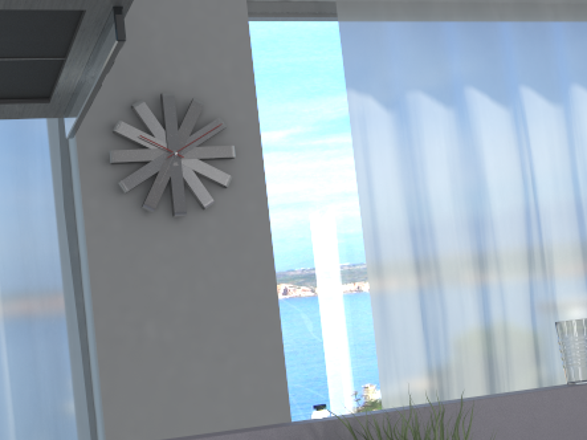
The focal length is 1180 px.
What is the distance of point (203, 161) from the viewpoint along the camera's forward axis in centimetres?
491

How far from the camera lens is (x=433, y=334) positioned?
204 inches

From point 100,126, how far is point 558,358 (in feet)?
7.53

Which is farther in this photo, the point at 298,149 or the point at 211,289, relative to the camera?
the point at 298,149

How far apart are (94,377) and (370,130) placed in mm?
1593

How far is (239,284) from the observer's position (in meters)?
4.88

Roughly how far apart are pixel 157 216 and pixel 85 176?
0.32 metres

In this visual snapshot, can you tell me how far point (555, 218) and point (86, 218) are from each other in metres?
2.14

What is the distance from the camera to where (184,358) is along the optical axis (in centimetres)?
477

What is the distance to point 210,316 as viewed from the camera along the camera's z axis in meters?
4.83

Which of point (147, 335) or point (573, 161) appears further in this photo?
point (573, 161)

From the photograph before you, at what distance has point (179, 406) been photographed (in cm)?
474

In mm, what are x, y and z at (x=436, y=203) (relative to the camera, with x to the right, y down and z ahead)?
(645, -75, 5280)

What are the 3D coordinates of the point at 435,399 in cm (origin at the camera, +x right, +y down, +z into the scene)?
(62, 79, 510)

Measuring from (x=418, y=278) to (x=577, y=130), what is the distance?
1132 millimetres

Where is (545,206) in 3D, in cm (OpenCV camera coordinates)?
(118, -7, 544)

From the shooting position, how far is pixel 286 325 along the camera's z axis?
5198 mm

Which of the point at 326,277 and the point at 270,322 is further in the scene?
the point at 326,277

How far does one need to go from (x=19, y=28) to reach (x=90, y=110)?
2.67m

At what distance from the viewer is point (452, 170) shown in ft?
17.3

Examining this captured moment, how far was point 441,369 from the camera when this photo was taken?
518cm
